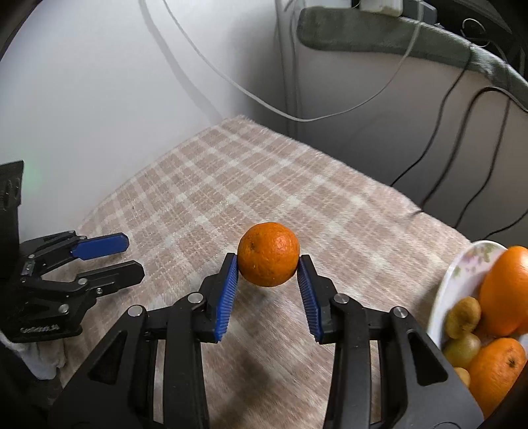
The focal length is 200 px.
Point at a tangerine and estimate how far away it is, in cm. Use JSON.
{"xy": [268, 254], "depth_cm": 10.5}
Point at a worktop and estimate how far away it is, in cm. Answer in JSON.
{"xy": [205, 184], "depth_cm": 22.6}
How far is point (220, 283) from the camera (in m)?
0.088
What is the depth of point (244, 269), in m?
0.112
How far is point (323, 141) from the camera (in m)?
0.394
